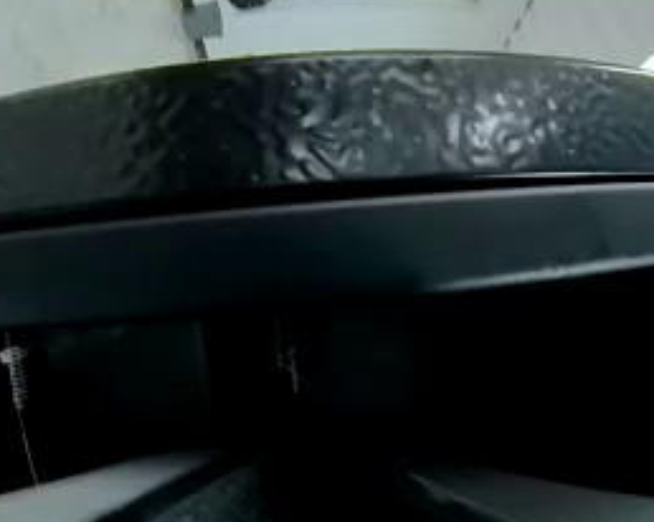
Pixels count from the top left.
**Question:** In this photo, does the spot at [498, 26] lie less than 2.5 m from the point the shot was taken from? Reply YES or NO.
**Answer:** NO

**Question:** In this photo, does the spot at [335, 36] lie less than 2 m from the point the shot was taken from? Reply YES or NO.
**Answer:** NO

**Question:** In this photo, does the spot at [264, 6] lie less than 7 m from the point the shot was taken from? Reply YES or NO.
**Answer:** YES

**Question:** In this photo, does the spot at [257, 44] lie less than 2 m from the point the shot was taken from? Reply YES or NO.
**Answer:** NO

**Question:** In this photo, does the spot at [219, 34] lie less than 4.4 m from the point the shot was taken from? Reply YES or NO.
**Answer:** YES

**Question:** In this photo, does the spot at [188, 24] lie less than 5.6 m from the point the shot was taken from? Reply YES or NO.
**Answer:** YES

